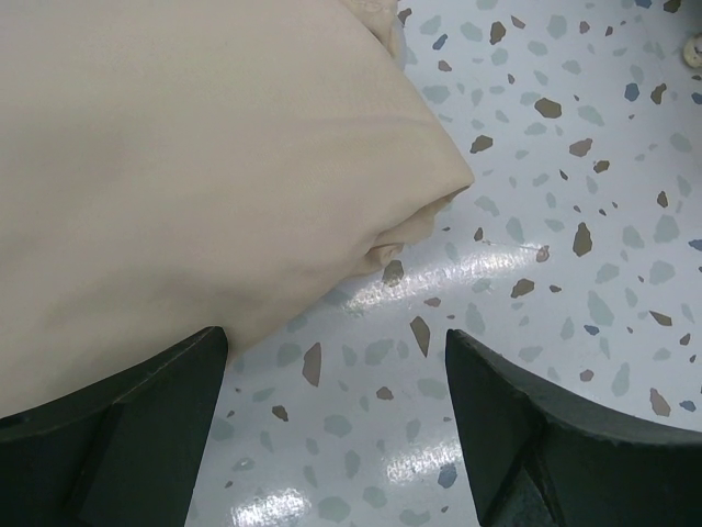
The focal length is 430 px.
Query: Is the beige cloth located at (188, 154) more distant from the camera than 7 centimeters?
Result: yes
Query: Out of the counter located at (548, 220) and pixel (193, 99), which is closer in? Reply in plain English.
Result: That's pixel (193, 99).
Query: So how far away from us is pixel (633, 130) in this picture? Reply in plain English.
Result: Roughly 32.3 centimeters from the viewpoint.
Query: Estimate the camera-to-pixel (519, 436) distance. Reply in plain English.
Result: That's 8.3 centimeters.
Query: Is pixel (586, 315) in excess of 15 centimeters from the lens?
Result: yes
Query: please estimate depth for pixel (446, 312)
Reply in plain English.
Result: Its depth is about 29.1 centimeters.
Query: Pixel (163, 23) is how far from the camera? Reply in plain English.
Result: Looks like 15.6 centimeters.
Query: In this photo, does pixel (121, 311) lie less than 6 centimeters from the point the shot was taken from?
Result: no
